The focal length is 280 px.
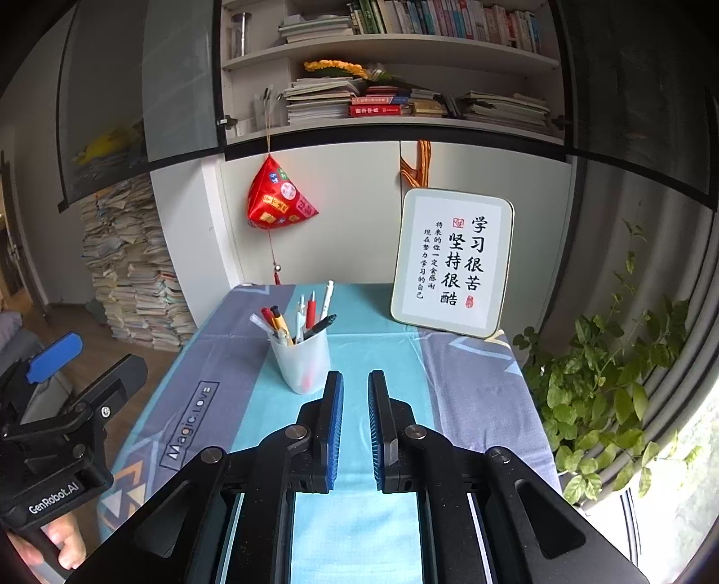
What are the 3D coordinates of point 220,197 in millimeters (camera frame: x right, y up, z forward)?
(-420, 336, 731)

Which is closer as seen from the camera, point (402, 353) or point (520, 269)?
point (402, 353)

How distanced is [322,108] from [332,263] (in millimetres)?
469

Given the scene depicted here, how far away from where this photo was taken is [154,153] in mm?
425

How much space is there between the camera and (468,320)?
0.444 meters

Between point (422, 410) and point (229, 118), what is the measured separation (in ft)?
2.909

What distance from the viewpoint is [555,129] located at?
21.94 inches

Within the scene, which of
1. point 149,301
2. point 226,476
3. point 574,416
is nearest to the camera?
point 226,476

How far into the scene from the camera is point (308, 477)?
2.61 inches

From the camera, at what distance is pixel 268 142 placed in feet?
2.086

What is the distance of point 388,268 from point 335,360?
460 mm

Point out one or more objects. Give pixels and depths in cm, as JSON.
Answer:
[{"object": "framed calligraphy board", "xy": [451, 263], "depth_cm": 44.4}]

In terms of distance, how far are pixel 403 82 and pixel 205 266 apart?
35.27 inches

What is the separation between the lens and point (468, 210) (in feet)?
1.379

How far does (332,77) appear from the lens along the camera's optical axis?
1.983 feet

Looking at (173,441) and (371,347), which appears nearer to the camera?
(173,441)

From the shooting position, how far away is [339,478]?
0.265 m

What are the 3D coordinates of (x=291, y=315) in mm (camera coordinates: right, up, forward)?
(-128, -16, 533)
